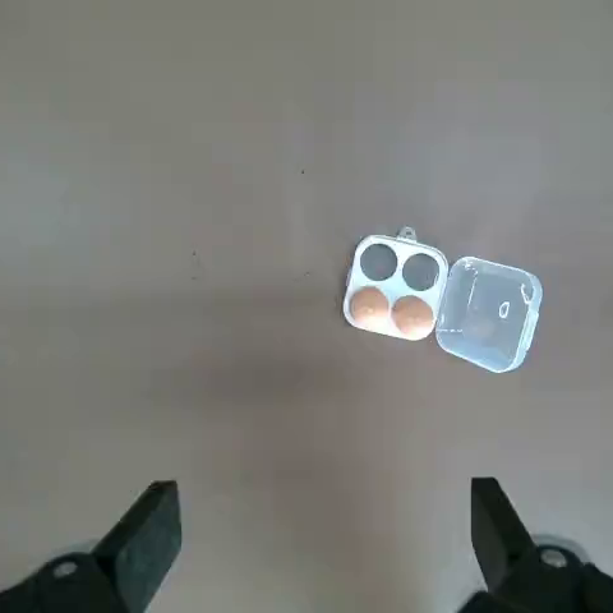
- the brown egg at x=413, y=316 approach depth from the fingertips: 0.373 meters
